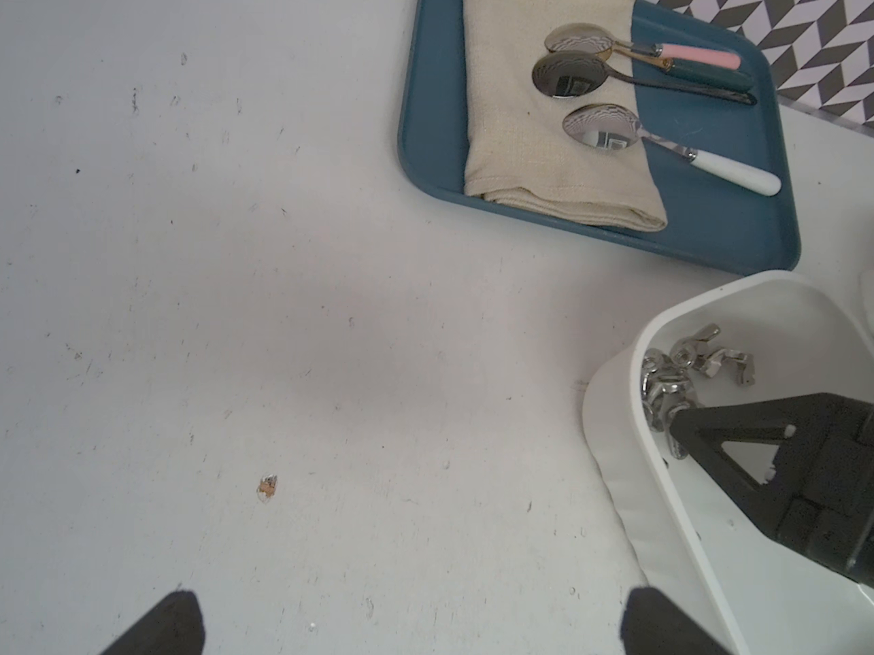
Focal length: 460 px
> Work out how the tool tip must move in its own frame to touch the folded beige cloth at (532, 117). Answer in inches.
4.4 inches right, 2.6 inches up and 11.2 inches forward.
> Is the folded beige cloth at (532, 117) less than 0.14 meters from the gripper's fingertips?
No.
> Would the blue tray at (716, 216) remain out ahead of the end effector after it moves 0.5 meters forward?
No.
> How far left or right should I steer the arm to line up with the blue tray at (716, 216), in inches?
10.4 inches right.
